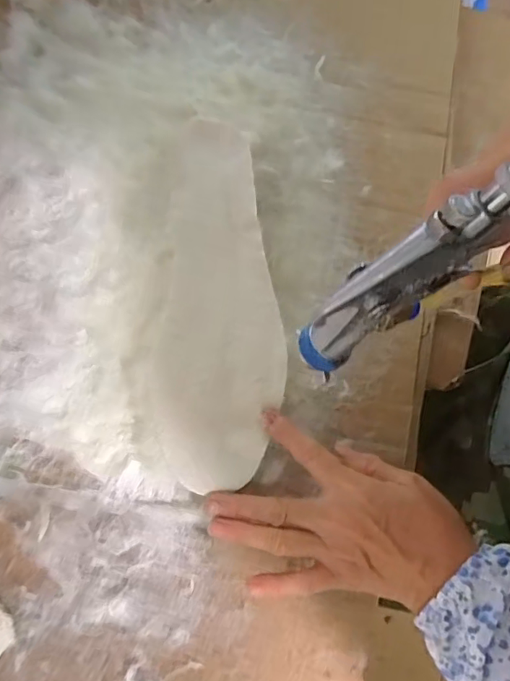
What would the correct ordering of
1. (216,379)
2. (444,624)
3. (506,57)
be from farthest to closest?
(506,57) > (216,379) > (444,624)

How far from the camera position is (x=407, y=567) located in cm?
30.8

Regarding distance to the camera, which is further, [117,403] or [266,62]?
[266,62]

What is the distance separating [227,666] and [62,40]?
1.653ft

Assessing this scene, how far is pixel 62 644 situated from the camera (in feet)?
1.241

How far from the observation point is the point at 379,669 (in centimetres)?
61.4

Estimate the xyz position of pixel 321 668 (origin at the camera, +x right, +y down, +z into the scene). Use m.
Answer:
(0.049, 0.238, 0.382)

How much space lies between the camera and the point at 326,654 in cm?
38.4

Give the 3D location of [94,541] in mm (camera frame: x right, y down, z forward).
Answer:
(-120, 150, 392)

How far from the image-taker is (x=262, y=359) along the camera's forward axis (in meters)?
0.376

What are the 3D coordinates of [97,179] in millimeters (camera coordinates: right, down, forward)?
(-123, -126, 413)

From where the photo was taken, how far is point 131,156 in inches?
16.63

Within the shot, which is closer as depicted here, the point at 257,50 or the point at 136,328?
the point at 136,328

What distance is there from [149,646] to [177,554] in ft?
0.212

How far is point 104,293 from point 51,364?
0.065 metres

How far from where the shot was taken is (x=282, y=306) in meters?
0.402

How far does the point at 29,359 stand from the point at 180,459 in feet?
0.439

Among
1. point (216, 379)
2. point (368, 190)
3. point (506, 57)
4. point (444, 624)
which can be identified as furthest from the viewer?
point (506, 57)

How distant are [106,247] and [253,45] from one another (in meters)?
0.215

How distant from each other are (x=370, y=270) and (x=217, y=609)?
300 millimetres

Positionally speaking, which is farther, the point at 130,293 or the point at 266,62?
the point at 266,62

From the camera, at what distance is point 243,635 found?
38.3cm

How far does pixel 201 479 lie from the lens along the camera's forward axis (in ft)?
1.176
